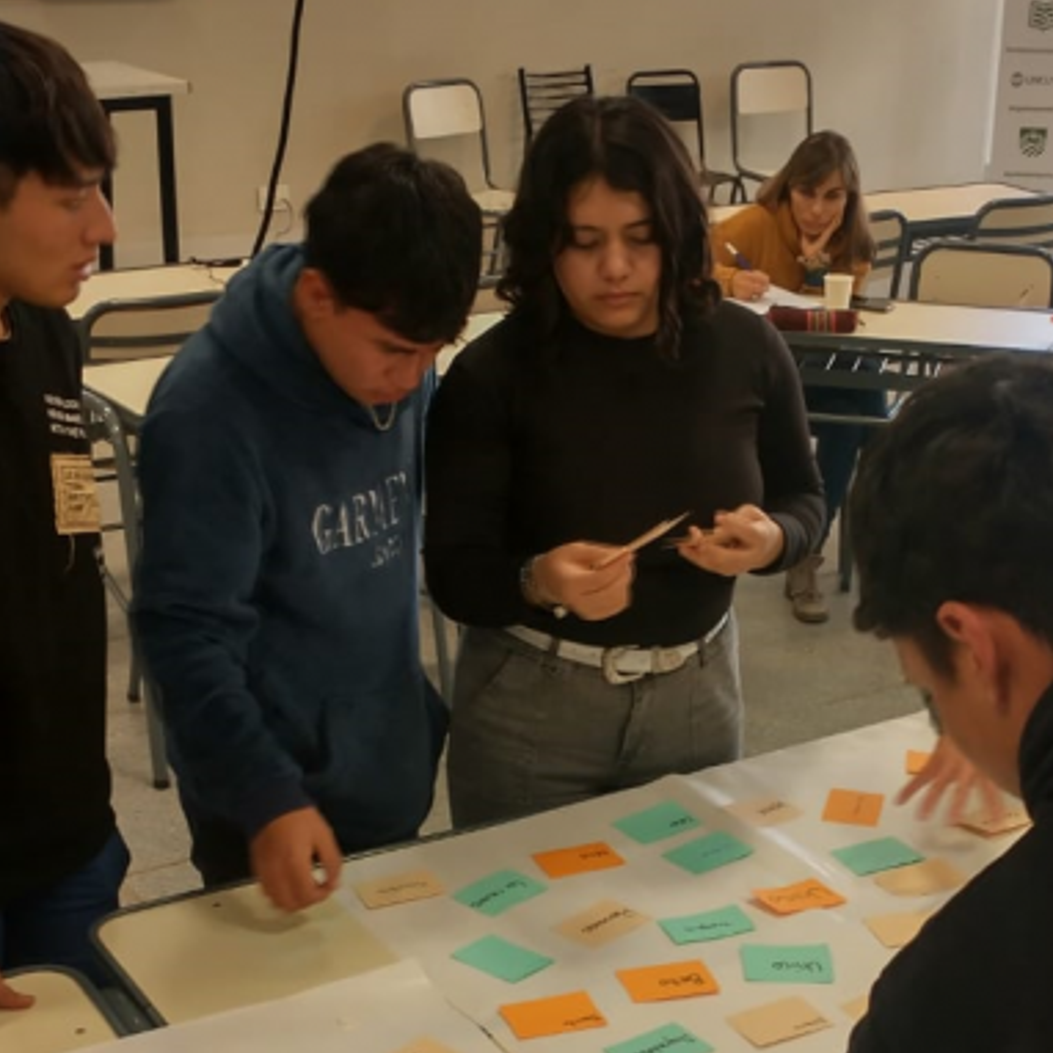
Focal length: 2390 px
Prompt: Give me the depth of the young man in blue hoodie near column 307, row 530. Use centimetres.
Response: The camera is 255.5 cm from the young man in blue hoodie near column 307, row 530.

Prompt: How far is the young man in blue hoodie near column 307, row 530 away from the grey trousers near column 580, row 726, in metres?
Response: My estimate is 0.471 m.

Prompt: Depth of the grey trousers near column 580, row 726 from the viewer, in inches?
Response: It's roughly 113.3 in from the lens.

